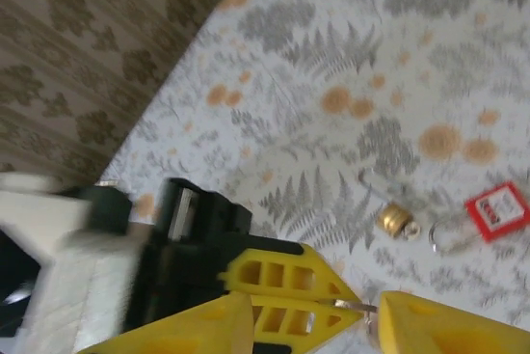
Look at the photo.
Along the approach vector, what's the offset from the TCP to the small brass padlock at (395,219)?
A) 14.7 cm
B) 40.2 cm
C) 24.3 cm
C) 24.3 cm
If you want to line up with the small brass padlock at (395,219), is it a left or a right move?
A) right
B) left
A) right
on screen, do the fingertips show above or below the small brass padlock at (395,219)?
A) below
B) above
A) below
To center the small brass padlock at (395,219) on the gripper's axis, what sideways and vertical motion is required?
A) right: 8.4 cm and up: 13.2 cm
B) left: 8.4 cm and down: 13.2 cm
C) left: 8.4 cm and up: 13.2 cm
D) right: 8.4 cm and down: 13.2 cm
D) right: 8.4 cm and down: 13.2 cm
